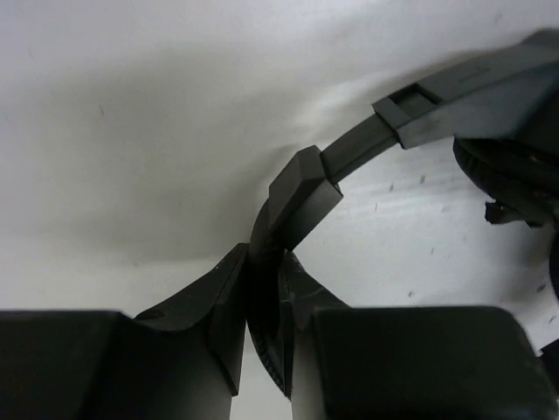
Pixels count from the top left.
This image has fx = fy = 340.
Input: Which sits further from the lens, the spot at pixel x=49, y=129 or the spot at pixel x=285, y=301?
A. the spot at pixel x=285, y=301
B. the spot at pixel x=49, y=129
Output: B
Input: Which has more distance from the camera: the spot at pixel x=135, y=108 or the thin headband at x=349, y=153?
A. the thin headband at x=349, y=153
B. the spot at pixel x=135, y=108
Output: B
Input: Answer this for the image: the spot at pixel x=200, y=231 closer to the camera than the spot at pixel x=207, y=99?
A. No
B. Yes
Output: A
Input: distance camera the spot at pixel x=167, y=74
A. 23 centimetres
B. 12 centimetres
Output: B
